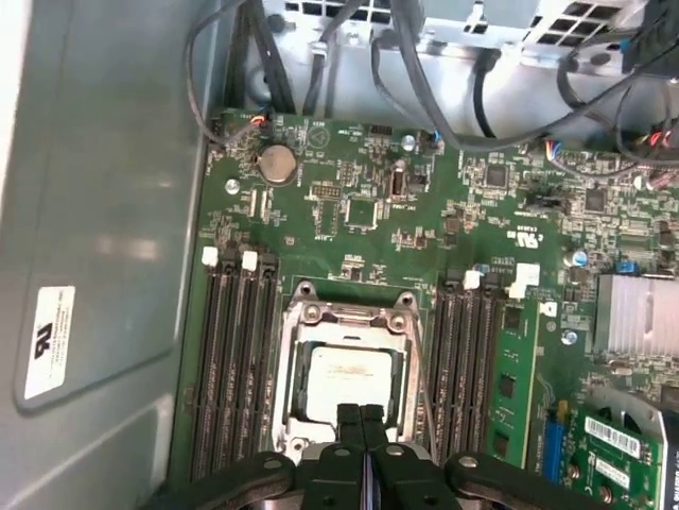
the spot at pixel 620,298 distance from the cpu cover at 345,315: 0.148 meters
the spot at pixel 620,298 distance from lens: 0.224 meters
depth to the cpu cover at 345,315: 0.225 meters
